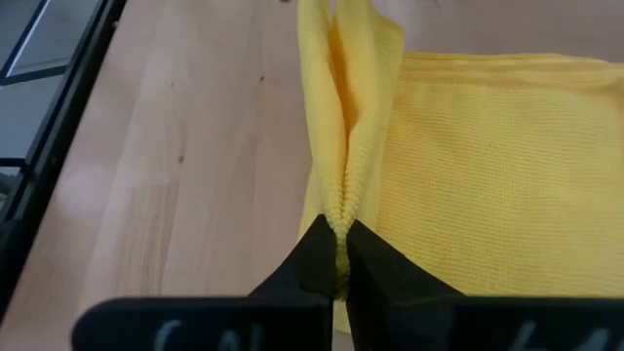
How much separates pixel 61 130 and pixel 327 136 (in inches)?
8.42

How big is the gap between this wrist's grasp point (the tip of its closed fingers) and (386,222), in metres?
0.047

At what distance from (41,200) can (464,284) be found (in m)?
0.250

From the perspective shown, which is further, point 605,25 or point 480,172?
point 605,25

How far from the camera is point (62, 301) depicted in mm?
168

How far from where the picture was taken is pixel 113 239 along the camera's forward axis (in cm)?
18.0

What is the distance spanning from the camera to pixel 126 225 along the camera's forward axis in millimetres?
182

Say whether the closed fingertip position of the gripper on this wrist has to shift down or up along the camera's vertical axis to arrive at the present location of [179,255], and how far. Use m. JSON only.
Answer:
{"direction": "down", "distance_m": 0.023}

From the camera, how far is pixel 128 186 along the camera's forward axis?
195mm

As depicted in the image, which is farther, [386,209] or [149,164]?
[149,164]

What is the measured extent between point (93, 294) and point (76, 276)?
0.017m

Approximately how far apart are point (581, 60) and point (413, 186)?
0.376 feet

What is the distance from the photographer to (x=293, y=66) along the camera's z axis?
0.212 metres

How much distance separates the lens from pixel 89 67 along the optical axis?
0.839 ft

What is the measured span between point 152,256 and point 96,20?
0.798ft

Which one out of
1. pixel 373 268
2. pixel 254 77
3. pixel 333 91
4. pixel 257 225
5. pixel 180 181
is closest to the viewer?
pixel 373 268

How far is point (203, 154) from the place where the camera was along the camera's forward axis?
0.637 feet

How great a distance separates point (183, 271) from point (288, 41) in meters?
0.165

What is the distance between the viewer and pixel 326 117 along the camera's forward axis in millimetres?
129

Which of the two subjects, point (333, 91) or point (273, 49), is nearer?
point (333, 91)

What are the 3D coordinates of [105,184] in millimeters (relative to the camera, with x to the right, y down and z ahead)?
(-130, 5, 199)

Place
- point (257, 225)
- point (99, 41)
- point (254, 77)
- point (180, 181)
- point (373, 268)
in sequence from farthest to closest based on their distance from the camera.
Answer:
point (99, 41) > point (254, 77) > point (180, 181) > point (257, 225) > point (373, 268)

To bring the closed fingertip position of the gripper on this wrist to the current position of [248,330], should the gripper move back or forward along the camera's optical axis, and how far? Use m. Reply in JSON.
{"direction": "back", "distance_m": 0.072}

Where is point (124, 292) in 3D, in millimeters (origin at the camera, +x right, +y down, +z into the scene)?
(-97, 60, 163)

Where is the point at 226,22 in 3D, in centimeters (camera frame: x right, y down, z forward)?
(-6.7, -12.2, 24.9)

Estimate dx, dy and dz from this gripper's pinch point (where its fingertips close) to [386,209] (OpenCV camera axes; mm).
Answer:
(25, -3, 43)

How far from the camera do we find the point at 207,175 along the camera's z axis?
0.612 feet
